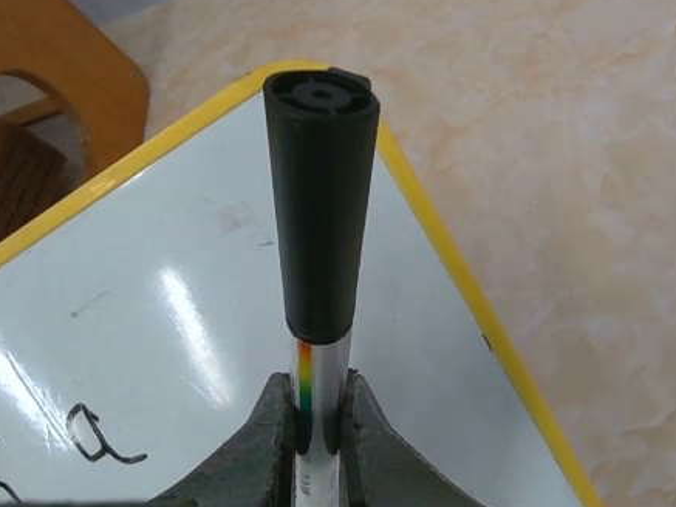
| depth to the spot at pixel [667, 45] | 13.7 inches |
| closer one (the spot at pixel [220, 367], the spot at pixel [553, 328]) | the spot at pixel [220, 367] |
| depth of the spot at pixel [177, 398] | 7.5 inches |
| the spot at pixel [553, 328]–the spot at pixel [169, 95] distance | 14.2 inches |
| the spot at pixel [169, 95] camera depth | 20.0 inches |
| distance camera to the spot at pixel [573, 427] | 11.1 inches |
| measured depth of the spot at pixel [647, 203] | 12.4 inches |
